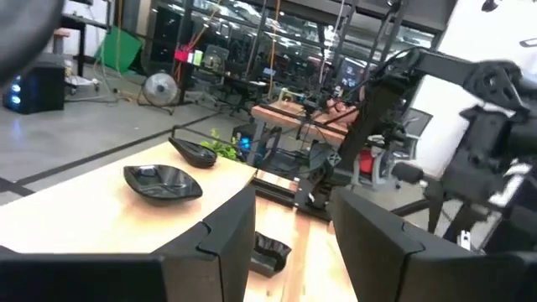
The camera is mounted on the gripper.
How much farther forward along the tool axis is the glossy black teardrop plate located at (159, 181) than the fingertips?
~23.4 centimeters.
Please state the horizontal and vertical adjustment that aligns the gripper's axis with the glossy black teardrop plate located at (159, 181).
Left: 16.0 centimeters and down: 10.5 centimeters.
